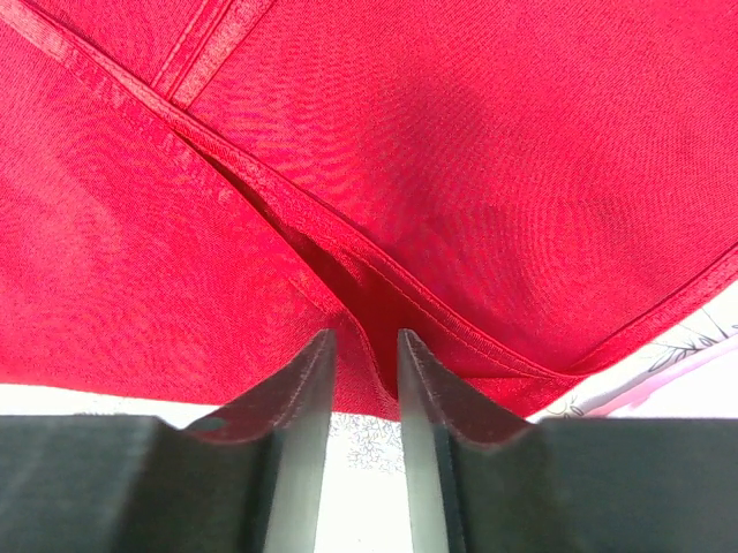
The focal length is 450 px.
Q: how far the red cloth at 461,150 from gripper fingers
A: approx. 6.8cm
